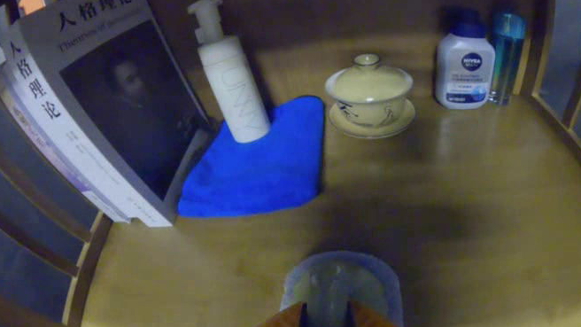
Say the depth of the saucer at pixel x=371, y=133. In m, please. Answer in JSON. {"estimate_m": 0.266}
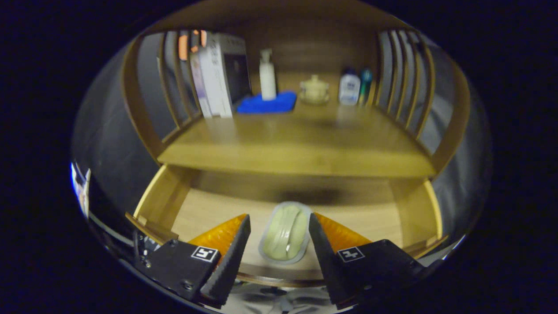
Say the depth of the blue cloth at pixel x=266, y=104. In m, please. Answer in JSON. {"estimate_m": 0.320}
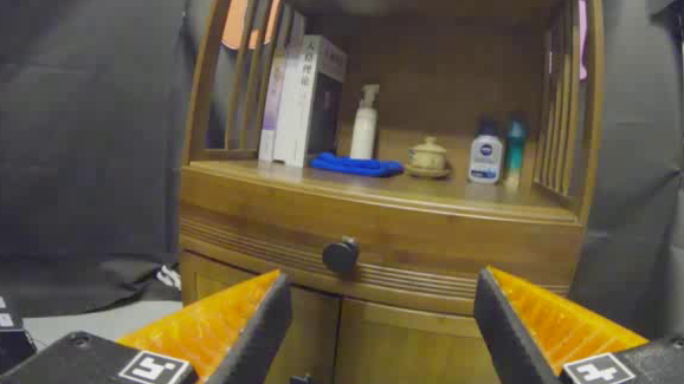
Say the depth of the blue cloth at pixel x=356, y=166. In m, please. Answer in JSON. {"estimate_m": 0.672}
